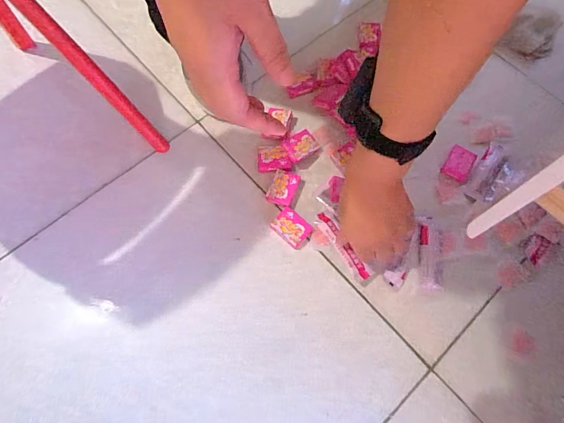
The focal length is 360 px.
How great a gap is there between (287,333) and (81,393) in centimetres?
27.3

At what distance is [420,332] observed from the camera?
483mm

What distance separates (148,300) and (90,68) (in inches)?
12.64

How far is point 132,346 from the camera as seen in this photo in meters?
0.49

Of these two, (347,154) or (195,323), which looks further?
(347,154)

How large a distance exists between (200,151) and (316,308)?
305 mm

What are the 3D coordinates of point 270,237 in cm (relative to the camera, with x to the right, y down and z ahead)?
(-1.7, 3.9, 52.8)

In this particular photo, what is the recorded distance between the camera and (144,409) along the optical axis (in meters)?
0.46

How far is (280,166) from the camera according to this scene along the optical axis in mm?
545

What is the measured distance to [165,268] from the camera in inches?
20.59

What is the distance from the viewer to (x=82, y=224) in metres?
0.54

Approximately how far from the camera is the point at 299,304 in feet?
1.63

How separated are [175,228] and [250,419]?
11.01 inches

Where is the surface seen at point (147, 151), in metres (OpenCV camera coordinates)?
(-0.219, -0.098, 0.583)

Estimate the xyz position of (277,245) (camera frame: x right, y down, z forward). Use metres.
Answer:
(-0.006, 0.050, 0.523)

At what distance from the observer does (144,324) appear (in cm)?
49.4

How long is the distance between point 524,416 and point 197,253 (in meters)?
0.47

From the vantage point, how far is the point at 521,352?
0.47m

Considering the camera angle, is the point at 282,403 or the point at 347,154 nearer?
the point at 282,403
